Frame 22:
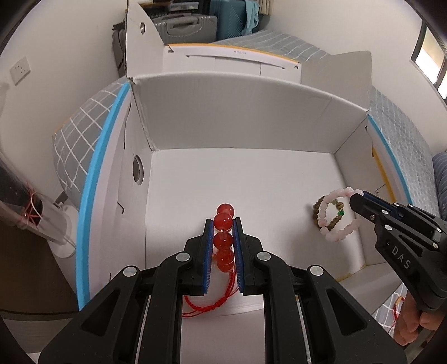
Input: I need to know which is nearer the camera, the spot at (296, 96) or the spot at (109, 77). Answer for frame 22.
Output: The spot at (296, 96)
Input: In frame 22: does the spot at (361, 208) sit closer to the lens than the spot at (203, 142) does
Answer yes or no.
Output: Yes
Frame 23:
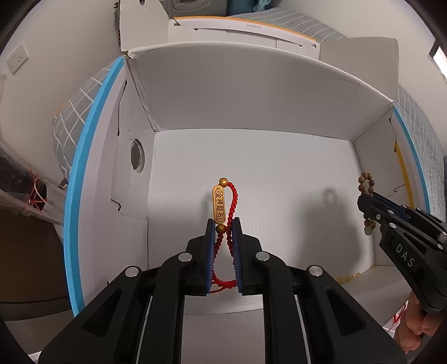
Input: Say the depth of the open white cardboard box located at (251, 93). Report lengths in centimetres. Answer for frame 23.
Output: 15.6 centimeters
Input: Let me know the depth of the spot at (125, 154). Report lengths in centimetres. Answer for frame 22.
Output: 13.8 centimeters
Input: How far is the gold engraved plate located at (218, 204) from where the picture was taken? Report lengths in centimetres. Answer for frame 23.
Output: 12.4 centimeters
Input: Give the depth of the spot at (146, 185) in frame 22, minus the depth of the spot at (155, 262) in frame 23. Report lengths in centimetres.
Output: 4.2 centimeters
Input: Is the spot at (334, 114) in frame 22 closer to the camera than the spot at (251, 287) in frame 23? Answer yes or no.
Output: No
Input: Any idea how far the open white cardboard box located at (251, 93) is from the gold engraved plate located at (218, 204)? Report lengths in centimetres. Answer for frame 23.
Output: 11.6 centimeters
